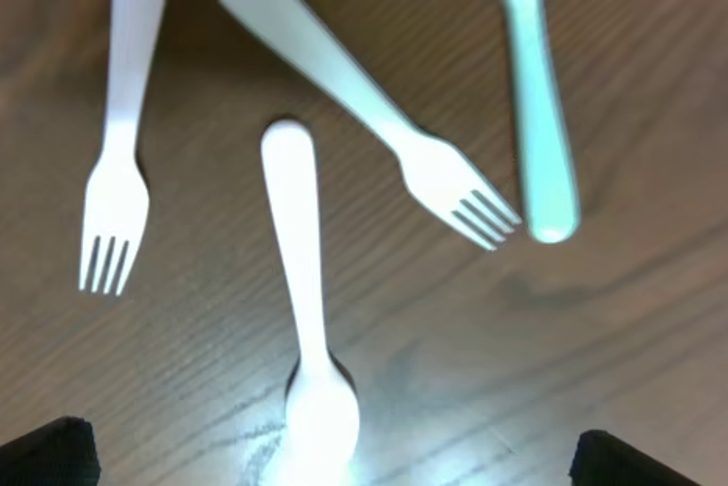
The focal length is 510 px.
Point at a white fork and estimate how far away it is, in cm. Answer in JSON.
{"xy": [117, 200], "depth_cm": 21.8}
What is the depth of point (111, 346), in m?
0.229
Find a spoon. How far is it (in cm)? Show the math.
Pixel: (322, 403)
Edge pixels: (296, 122), (326, 468)
Size in pixels = √((326 - 296)² + (468 - 122)²) = 347 px
Physical size ≈ 16.1 cm
Depth = focal length · physical size / size in pixels = 510 · 16.1 / 347 = 23.7 cm
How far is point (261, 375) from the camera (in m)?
0.235
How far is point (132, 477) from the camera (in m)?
0.240
